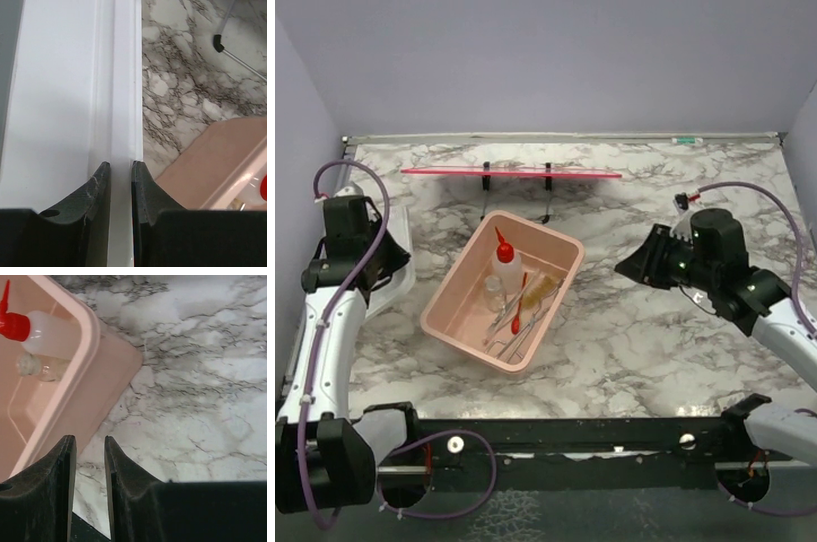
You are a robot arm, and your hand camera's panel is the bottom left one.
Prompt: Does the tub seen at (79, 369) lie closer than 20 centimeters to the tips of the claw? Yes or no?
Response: Yes.

